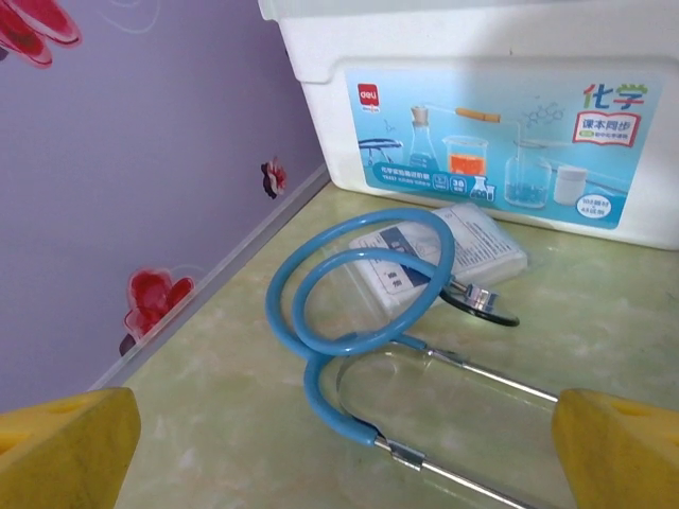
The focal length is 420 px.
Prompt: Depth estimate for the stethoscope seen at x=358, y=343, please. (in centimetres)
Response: Around 22.6 centimetres.

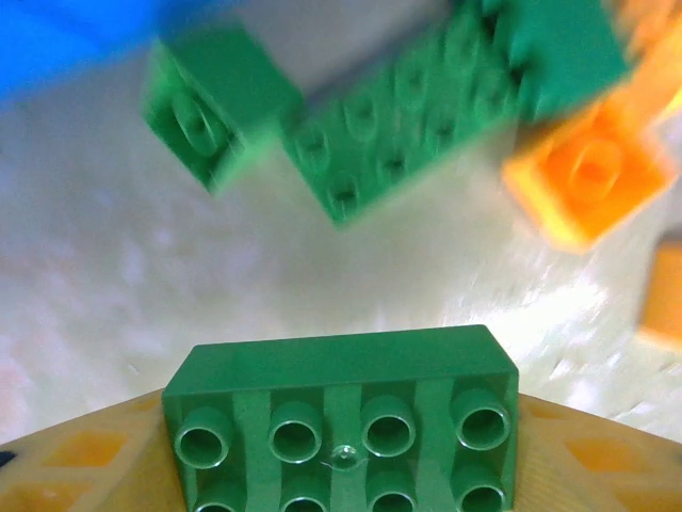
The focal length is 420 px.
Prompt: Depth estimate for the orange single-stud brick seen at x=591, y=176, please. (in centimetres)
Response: Around 12.0 centimetres.

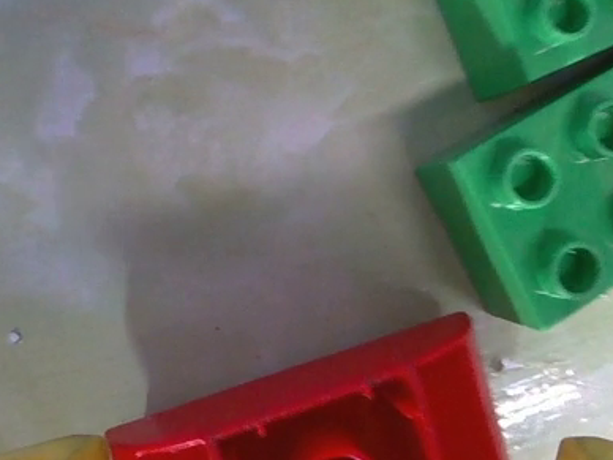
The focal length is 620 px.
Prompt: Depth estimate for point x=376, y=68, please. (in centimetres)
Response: Around 11.1 centimetres.

